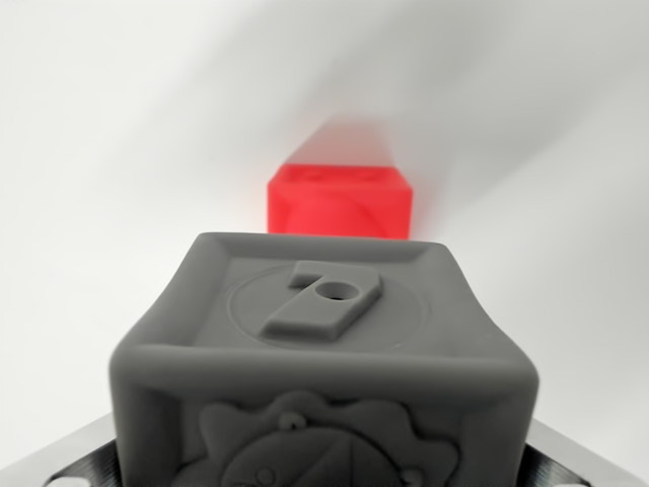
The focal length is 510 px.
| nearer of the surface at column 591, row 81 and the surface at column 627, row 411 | surface at column 591, row 81 |
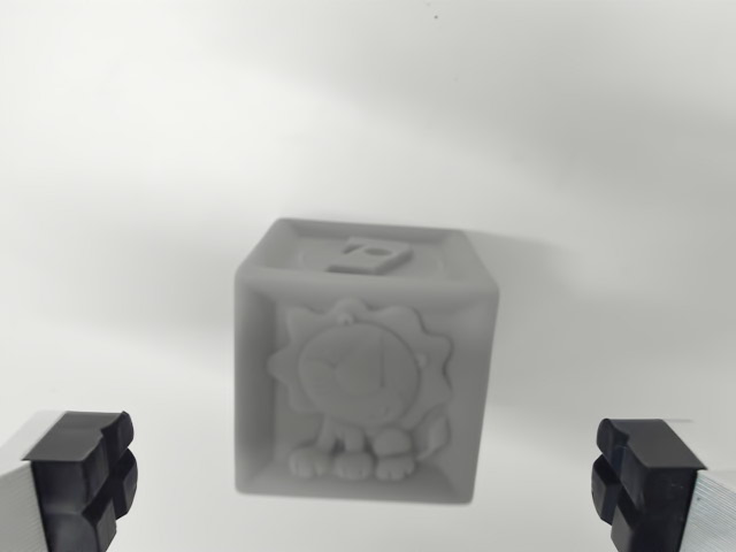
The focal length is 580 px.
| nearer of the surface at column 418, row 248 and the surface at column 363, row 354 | surface at column 363, row 354 |
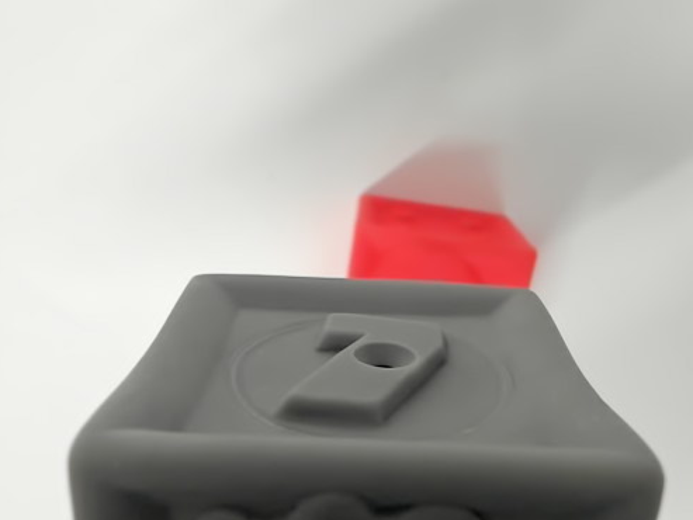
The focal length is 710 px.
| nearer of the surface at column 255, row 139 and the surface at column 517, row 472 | surface at column 517, row 472 |
